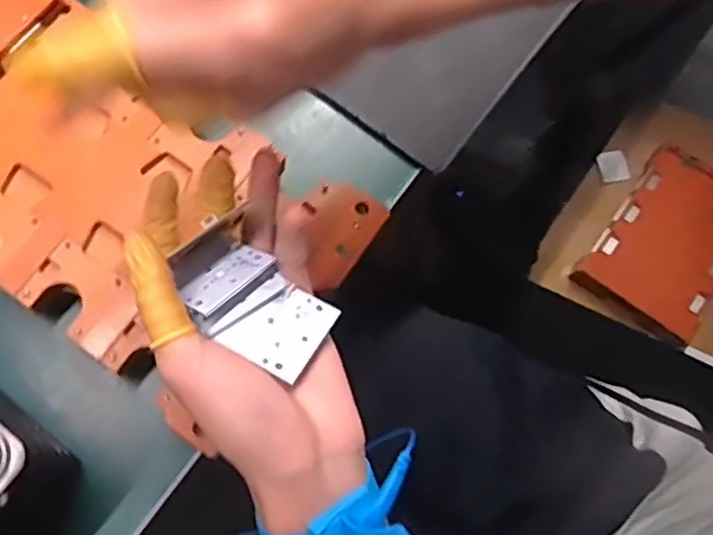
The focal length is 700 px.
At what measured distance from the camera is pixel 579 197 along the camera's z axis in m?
1.10

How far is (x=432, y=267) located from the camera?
936 millimetres

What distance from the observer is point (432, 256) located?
3.074 feet

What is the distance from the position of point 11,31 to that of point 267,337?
246 mm

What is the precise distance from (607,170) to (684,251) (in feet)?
0.53

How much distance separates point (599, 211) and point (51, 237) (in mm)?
885

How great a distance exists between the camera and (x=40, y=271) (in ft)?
1.20

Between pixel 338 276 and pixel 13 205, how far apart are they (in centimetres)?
18.8

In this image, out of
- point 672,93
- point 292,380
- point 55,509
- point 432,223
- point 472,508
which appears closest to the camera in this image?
point 292,380

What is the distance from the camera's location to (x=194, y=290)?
0.994ft

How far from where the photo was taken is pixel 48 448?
366mm

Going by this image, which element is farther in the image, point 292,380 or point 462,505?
point 462,505

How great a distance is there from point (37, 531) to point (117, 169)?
0.21m

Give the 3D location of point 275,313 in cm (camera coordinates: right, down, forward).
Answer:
(-3.7, 2.1, 30.9)

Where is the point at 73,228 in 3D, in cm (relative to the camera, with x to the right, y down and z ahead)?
(-15.9, -2.2, 37.5)

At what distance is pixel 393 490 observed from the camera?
0.958ft

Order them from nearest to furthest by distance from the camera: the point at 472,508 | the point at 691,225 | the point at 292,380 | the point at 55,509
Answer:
the point at 292,380 → the point at 55,509 → the point at 472,508 → the point at 691,225

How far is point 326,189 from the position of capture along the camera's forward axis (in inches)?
15.78

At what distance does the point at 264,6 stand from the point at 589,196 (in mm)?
952

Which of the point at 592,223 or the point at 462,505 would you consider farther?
the point at 592,223

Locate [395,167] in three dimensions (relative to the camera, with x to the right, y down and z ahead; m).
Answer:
(0.023, -0.063, 0.451)

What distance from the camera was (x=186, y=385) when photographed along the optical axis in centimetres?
26.9

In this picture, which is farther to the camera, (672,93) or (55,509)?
(672,93)
